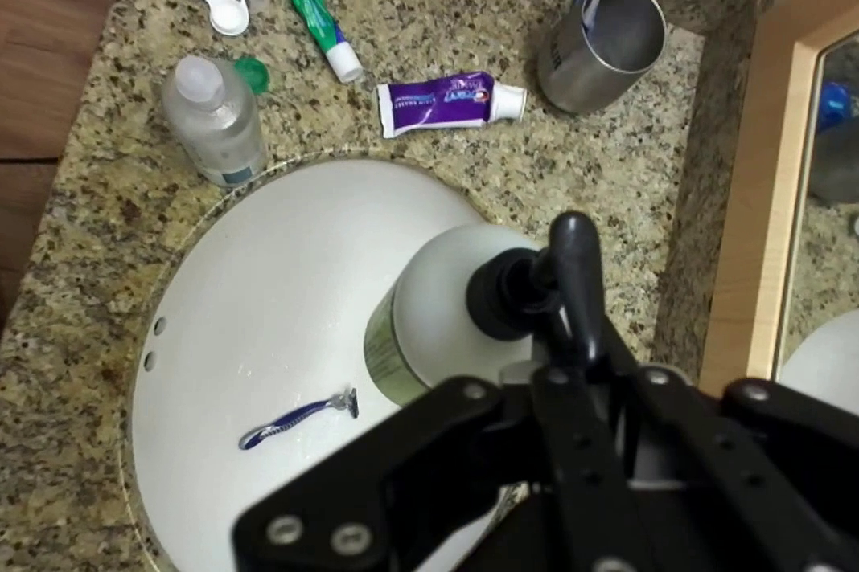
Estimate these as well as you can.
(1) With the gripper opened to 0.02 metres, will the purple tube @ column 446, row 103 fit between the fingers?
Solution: No.
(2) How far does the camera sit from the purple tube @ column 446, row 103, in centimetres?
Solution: 52.7 centimetres.
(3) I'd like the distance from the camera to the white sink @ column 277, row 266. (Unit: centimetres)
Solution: 52.0 centimetres.
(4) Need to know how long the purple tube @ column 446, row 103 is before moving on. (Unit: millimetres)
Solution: 134 millimetres.
